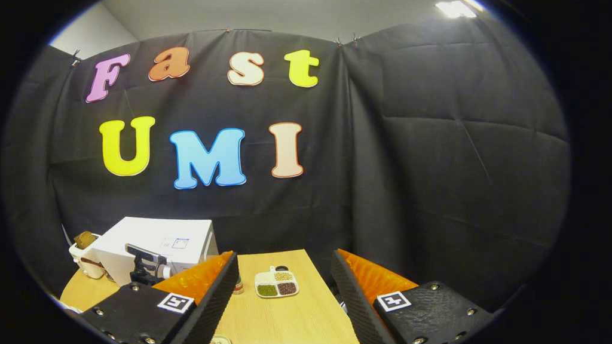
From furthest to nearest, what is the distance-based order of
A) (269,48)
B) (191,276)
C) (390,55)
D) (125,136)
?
1. (269,48)
2. (390,55)
3. (125,136)
4. (191,276)

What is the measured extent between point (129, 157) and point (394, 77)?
128.7cm

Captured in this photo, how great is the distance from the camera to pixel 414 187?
0.70 m

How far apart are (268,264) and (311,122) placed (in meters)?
0.78

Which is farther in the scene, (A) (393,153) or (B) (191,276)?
(A) (393,153)

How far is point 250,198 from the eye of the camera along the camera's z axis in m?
0.85

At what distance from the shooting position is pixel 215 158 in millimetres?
780

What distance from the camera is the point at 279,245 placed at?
36.02 inches

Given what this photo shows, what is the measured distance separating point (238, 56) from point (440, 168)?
107.9 cm

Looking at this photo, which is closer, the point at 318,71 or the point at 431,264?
the point at 431,264

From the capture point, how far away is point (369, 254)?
2.698 ft

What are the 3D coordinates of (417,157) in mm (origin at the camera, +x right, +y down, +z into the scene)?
(449, -64, 674)

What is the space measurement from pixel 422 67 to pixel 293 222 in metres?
1.02

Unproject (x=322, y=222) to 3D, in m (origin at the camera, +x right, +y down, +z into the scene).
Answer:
(0.091, 0.302, 0.980)

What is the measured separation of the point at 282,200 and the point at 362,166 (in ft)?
1.40

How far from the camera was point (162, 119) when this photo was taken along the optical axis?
2.160ft

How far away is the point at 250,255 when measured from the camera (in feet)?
2.46

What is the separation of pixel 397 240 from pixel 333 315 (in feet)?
1.60

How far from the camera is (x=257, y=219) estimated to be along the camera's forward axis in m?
0.87

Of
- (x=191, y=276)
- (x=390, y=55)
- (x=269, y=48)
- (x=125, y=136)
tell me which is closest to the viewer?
(x=191, y=276)

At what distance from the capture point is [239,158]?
821 mm

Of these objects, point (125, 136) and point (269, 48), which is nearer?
point (125, 136)

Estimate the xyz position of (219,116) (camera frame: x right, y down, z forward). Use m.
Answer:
(-0.386, -0.287, 0.767)
